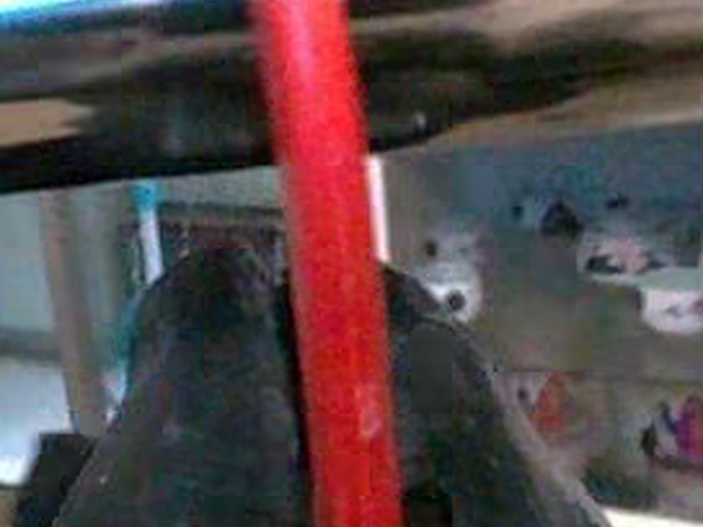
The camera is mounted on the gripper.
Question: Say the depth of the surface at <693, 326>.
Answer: Looks like 716 millimetres.

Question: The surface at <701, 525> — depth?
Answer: 702 millimetres, roughly.

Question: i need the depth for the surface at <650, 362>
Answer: Approximately 722 millimetres.

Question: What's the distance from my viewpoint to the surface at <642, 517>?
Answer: The surface at <642, 517> sits about 718 millimetres away.

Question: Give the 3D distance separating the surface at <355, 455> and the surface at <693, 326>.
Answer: Approximately 692 millimetres.

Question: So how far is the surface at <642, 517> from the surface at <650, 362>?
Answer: Straight line: 100 millimetres.

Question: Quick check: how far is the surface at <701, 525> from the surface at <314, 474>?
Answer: Straight line: 693 millimetres.

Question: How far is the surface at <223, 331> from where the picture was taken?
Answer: The camera is 75 millimetres from the surface at <223, 331>.

